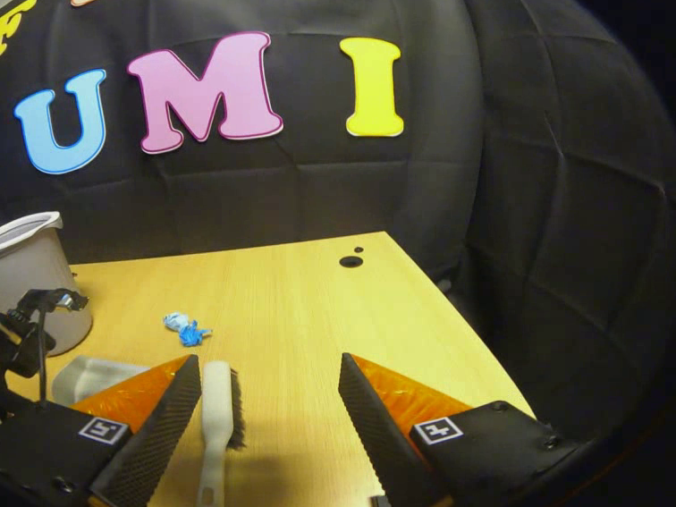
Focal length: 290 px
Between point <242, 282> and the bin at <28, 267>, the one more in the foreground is the bin at <28, 267>.
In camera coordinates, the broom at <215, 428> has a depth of 23.3 cm.
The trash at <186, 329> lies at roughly 42.4 cm from the camera.
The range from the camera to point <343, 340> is 45.5 cm.
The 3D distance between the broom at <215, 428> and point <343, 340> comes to 26.3 cm.
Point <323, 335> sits 46.6 cm from the camera.
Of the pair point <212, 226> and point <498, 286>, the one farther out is point <498, 286>.
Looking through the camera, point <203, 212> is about 63.2 cm away.
